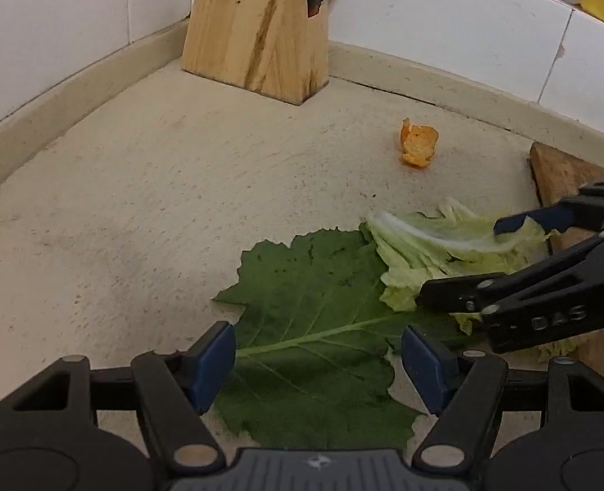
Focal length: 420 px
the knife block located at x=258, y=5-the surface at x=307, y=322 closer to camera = the surface at x=307, y=322
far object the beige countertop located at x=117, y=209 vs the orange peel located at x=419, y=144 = the orange peel
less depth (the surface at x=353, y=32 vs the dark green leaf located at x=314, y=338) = the dark green leaf located at x=314, y=338
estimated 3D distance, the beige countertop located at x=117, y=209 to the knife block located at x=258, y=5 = 23.1 centimetres
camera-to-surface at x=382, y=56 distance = 43.8 centimetres
